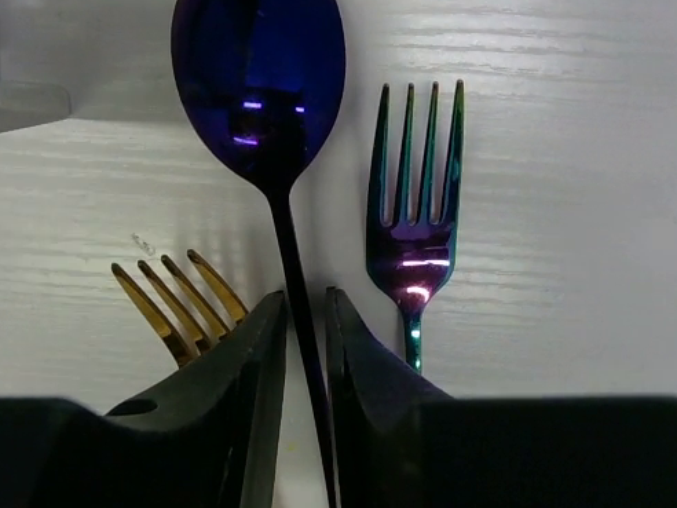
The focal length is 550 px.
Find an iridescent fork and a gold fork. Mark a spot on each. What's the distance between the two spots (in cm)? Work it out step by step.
Iridescent fork: at (409, 247), depth ≈ 14.1 cm
Gold fork: at (189, 343), depth ≈ 15.3 cm
Gap in the image plane ≈ 6.6 cm
Depth gap = 15.3 - 14.1 = 1.2 cm
Total distance = √(gap in the image plane² + depth gap²) = √(6.6² + 1.2²) = 6.7 cm
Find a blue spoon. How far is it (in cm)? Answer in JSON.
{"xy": [259, 51], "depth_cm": 12.0}
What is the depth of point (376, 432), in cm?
4.1
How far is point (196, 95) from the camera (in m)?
0.12
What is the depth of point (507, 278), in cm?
14.8
